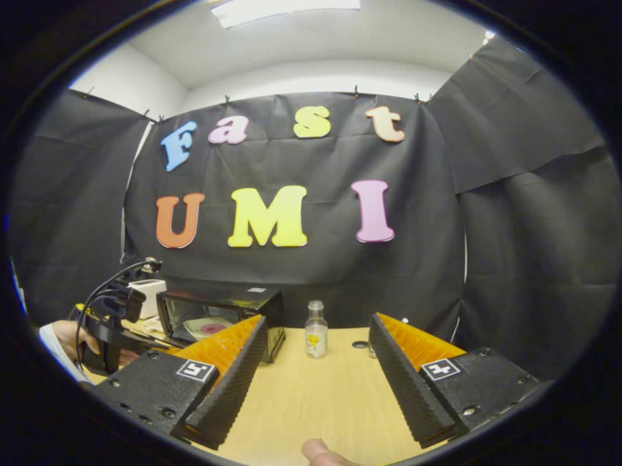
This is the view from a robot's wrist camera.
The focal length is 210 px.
Query: What's the camera depth reading for the bottle @ (x=315, y=330)?
1) 98.4 cm
2) 24.3 cm
3) 48.9 cm
4) 12.1 cm
Result: 3)
Query: I'd like to know the distance between the spot at (x=169, y=334) and the oven @ (x=223, y=304).
1) 47.5 cm
2) 87.0 cm
3) 25.9 cm
Result: 3)
Query: Please report the distance between the lens and the spot at (x=166, y=193).
1) 62.3 cm
2) 89.9 cm
Result: 2)
Query: Please determine whether the oven @ (x=223, y=304) is closer to the camera than the spot at (x=350, y=124).
1) No
2) Yes
Result: 2)
Query: Can you tell if the spot at (x=422, y=236) is more than 200 cm away from the camera?
1) No
2) Yes
Result: 1)
Query: What's the depth to the spot at (x=285, y=139)?
1) 93.1 cm
2) 189.9 cm
Result: 1)
